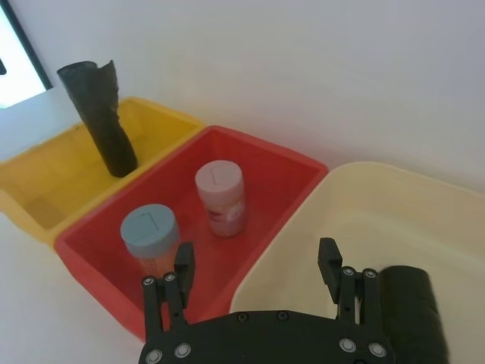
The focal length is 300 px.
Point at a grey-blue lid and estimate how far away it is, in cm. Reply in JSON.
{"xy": [148, 230], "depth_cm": 26.8}
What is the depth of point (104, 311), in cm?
30.3
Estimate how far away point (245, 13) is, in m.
0.363
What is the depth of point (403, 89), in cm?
29.6
